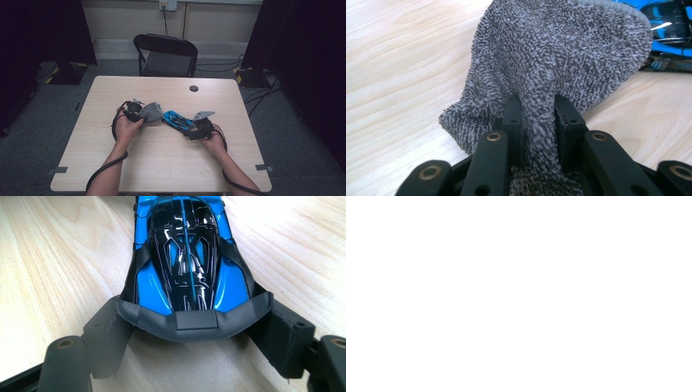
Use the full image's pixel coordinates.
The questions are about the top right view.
Pixel [368, 121] to pixel [669, 117], how far, in cm? Answer: The distance is about 22.9cm.
Distance, pixel [446, 57] to pixel [401, 68], in cm? Answer: Looks like 3.6cm.
How far away from the viewer does pixel [368, 121] sit, in cm? Answer: It's about 12.7cm away.
